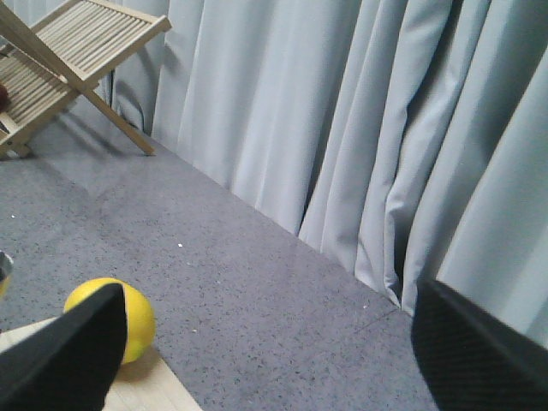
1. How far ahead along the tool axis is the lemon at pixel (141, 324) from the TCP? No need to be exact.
0.19 meters.
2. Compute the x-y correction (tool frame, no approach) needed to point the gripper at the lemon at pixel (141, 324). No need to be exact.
Left: 0.11 meters / down: 0.15 meters.
